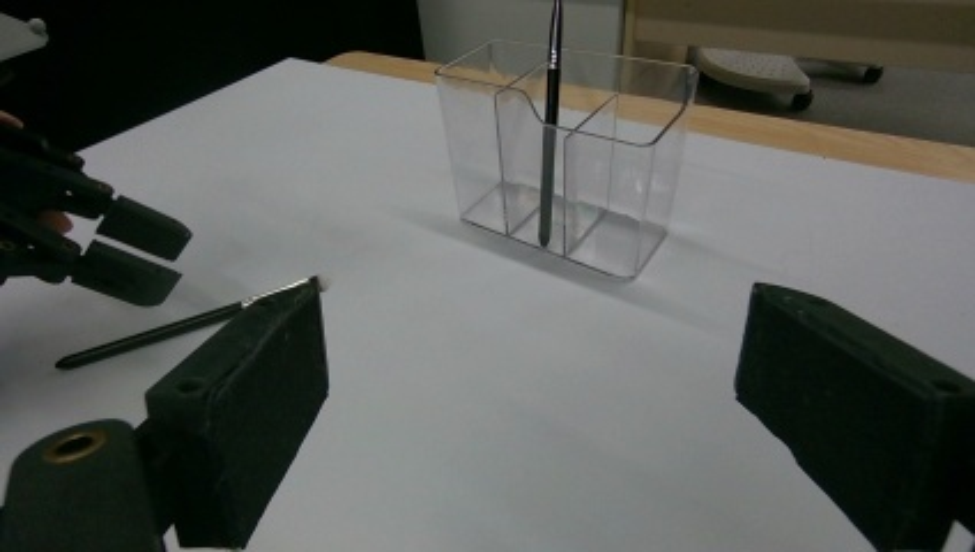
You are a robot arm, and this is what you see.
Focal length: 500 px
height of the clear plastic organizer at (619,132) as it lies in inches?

3.9 inches.

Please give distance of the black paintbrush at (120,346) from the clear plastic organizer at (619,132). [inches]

12.2 inches.

